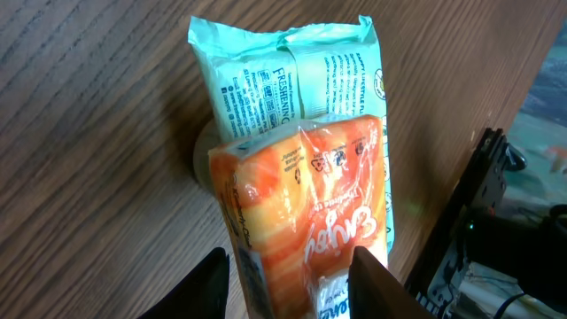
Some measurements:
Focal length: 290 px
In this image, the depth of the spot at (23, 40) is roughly 14 centimeters.
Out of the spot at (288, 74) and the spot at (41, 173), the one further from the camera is the spot at (41, 173).
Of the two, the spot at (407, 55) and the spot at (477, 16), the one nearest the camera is the spot at (407, 55).
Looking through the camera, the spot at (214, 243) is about 21 centimeters away.
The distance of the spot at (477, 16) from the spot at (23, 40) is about 45 centimeters.
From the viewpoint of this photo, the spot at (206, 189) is 20 centimeters away.
